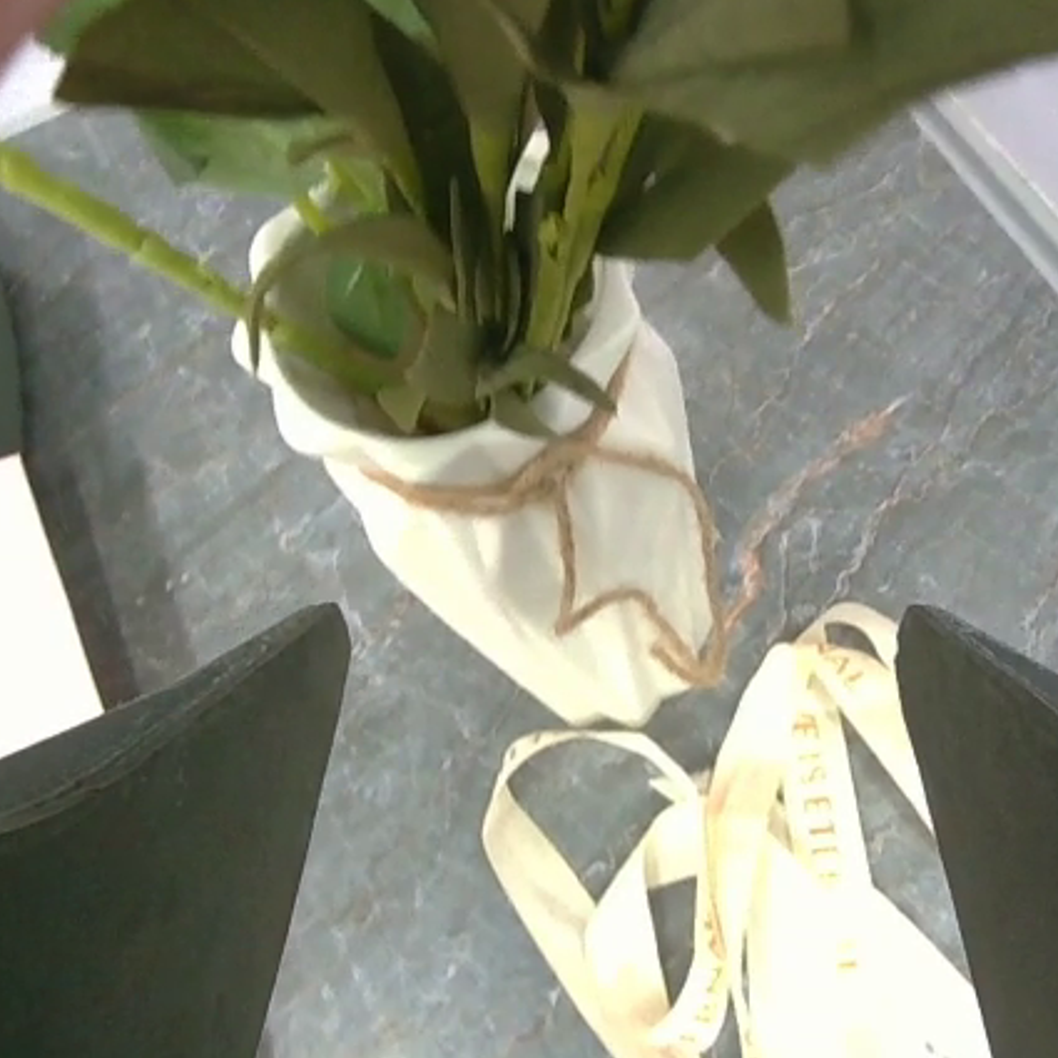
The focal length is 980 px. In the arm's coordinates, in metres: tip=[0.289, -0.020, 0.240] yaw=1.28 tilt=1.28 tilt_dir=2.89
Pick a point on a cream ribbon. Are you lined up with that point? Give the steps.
Cream ribbon: pixel (845, 999)
Where the gripper would land if it went straight down: (705, 790)
Offset right in the image ≈ 0.044 m
Offset up in the image ≈ -0.067 m
Image right, in the arm's axes = (cos(yaw), sin(yaw)) = (cos(1.28), sin(1.28)) = (0.287, 0.958)
Image up, in the arm's axes = (-sin(yaw), cos(yaw)) = (-0.958, 0.287)
Move = offset right × image right + offset up × image up = 0.044 × (0.287, 0.958) + (-0.067) × (-0.958, 0.287) = (0.077, 0.023) m
Goal = tip + move = (0.289, -0.020) + (0.077, 0.023) = (0.366, 0.003) m
Distance to move = √(0.077² + 0.023²) = 0.080 m
Lined up (within 0.02 m)? 0.080 ≥ 0.02, so no
